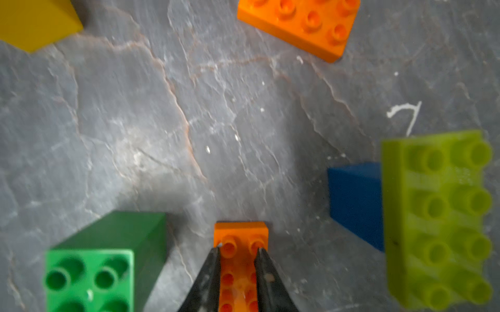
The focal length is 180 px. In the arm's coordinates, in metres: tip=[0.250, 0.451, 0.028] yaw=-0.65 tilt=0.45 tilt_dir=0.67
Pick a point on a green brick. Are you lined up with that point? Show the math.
Green brick: pixel (105, 265)
Where the gripper would land: (241, 255)
Gap right in the image ≈ -0.054 m
Gap up in the image ≈ 0.013 m (as if seen from straight overhead; perspective puts the point's pixel below the landing spot)
Image right, in the arm's axes = (cos(yaw), sin(yaw)) = (cos(-0.65), sin(-0.65)) = (0.796, -0.605)
Image up, in the arm's axes = (-sin(yaw), cos(yaw)) = (0.605, 0.796)
Move = gap right × image right + gap up × image up = -0.054 × (0.796, -0.605) + 0.013 × (0.605, 0.796) = (-0.035, 0.043) m
Target = tip + move = (0.250, 0.451) + (-0.035, 0.043) = (0.215, 0.494) m
Distance to move = √((-0.035)² + 0.043²) = 0.055 m
Lined up (within 0.02 m)? 0.055 ≥ 0.02, so no
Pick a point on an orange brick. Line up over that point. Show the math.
Orange brick: pixel (313, 24)
Where the gripper would land: (241, 255)
Gap right in the image ≈ 0.038 m
Gap up in the image ≈ 0.118 m
Image right, in the arm's axes = (cos(yaw), sin(yaw)) = (cos(-0.65), sin(-0.65)) = (0.796, -0.605)
Image up, in the arm's axes = (-sin(yaw), cos(yaw)) = (0.605, 0.796)
Move = gap right × image right + gap up × image up = 0.038 × (0.796, -0.605) + 0.118 × (0.605, 0.796) = (0.102, 0.071) m
Target = tip + move = (0.250, 0.451) + (0.102, 0.071) = (0.352, 0.522) m
Distance to move = √(0.102² + 0.071²) = 0.124 m
Already lined up (within 0.02 m)? 0.124 ≥ 0.02, so no
